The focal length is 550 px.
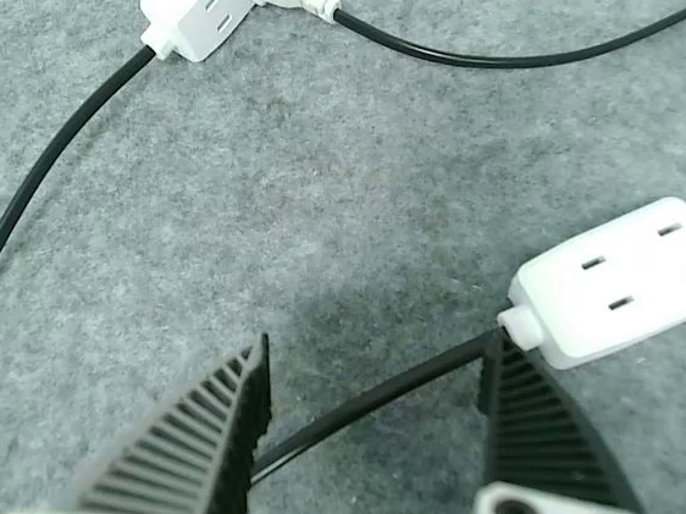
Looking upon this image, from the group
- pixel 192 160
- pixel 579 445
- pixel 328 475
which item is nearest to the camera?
pixel 579 445

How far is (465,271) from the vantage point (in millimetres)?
152

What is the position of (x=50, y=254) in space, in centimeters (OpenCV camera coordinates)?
(-9.6, -0.1, 17.8)

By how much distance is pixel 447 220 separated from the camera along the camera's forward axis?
0.156 meters

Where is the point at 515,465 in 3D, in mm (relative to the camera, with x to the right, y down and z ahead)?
(27, 32, 86)

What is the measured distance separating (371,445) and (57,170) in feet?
0.448

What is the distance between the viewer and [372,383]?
0.491ft

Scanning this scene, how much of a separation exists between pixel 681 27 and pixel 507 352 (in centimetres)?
11.1

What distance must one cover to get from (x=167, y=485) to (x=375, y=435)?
0.075m

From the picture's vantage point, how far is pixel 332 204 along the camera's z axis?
164 millimetres

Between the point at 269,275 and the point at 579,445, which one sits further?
the point at 269,275

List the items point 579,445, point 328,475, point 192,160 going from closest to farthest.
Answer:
point 579,445 < point 328,475 < point 192,160

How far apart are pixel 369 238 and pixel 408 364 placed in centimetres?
3.7

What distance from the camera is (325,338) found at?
0.155 m

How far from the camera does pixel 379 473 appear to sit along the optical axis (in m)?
0.145

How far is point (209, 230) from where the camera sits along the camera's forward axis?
16.9 centimetres

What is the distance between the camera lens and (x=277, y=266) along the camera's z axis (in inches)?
6.40

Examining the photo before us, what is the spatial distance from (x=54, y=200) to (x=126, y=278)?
4.1cm

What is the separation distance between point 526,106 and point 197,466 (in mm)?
130

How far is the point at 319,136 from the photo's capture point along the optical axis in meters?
0.170

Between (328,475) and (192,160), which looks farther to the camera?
(192,160)

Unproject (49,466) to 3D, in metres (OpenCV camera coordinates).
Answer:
(-0.087, 0.062, 0.161)
